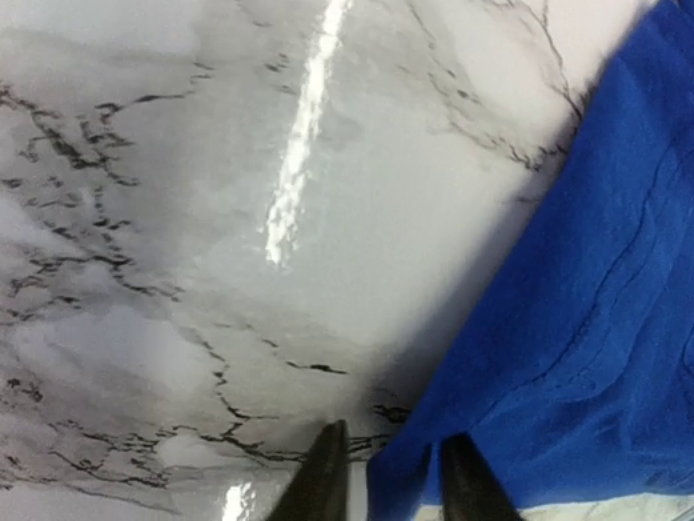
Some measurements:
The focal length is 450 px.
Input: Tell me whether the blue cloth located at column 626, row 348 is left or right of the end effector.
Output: Right!
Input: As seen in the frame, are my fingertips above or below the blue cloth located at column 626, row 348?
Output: Below.
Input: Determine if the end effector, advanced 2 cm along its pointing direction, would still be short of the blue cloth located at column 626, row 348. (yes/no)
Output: Yes.
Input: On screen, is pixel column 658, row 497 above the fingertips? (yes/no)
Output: No.
